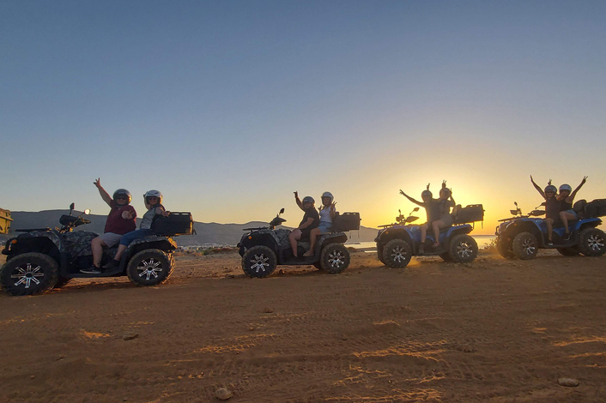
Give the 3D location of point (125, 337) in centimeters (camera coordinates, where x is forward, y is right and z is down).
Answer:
(362, -186, 144)

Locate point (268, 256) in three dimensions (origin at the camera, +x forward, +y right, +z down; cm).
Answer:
(855, -86, 139)

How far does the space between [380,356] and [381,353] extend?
0.07 m

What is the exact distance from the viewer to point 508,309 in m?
4.44

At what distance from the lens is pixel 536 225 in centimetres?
1060

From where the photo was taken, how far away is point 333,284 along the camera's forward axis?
270 inches

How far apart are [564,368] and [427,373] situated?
1105 millimetres

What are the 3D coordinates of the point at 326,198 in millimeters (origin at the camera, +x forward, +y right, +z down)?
(9678, 674, -72)

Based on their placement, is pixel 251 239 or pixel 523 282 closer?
pixel 523 282

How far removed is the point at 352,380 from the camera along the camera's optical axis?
8.43ft

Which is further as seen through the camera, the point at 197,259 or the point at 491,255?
the point at 197,259

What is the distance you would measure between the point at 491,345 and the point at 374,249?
21.7 m

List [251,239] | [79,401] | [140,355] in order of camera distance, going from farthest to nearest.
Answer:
[251,239], [140,355], [79,401]

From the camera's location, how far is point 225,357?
121 inches

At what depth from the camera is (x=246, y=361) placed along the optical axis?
298 cm

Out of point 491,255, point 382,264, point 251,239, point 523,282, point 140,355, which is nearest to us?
point 140,355

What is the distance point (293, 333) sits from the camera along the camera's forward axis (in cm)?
372

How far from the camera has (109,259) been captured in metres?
7.60

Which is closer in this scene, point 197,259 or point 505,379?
point 505,379

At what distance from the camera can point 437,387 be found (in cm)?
242

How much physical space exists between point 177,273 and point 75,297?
4981mm

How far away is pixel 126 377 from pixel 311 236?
259 inches

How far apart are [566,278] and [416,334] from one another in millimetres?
5082
